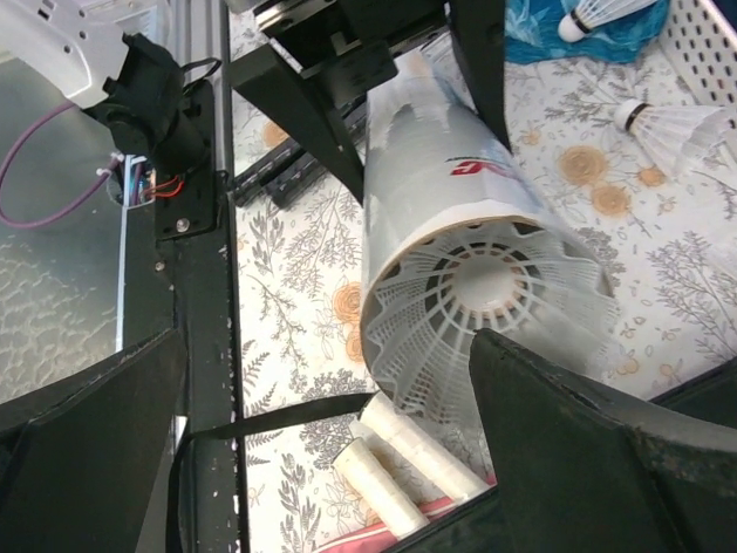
Query: Compute the lateral displacement of the long white shuttlecock tube at pixel (441, 468) from the center of the fingertips. [centimeters] Answer in a sentence.
Result: Measured left/right from the fingertips, the long white shuttlecock tube at pixel (441, 468) sits 8.4 centimeters to the right.
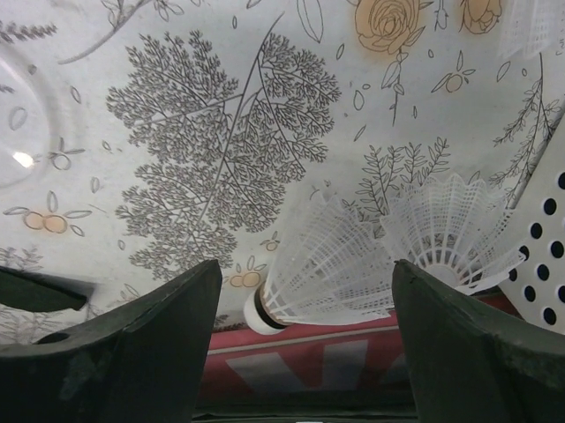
Query: Compute the lateral displacement of the long white shuttlecock tube at pixel (540, 22) from the center of the fingertips. [centimeters] Answer in a sentence.
Result: Measured left/right from the fingertips, the long white shuttlecock tube at pixel (540, 22) sits 8.0 centimeters to the right.
